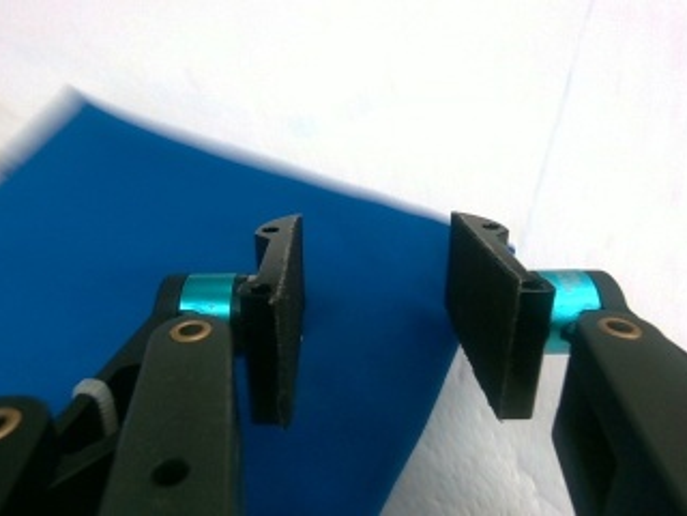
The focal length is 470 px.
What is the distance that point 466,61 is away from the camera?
22.3cm

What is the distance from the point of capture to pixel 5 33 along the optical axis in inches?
10.13

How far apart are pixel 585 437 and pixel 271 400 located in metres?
0.051

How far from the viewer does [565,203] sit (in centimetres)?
16.9

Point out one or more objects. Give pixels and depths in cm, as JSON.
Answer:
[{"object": "cloth", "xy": [69, 235], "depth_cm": 16.2}]

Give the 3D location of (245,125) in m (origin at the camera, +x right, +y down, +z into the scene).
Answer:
(-0.042, -0.057, 0.200)

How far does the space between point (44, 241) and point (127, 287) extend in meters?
0.042

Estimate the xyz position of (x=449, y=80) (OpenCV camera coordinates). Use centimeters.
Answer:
(4.8, -8.1, 21.4)

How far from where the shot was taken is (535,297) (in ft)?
0.256

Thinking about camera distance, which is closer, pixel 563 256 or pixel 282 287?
pixel 282 287

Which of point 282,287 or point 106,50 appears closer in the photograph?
point 282,287

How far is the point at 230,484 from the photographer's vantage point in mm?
47

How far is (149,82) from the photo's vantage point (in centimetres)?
22.2

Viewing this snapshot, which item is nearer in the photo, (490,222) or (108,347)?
(490,222)

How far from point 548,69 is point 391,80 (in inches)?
2.85

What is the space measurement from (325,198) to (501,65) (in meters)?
0.118

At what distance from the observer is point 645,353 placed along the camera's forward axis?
66mm

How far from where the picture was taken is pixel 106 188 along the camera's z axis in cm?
17.4
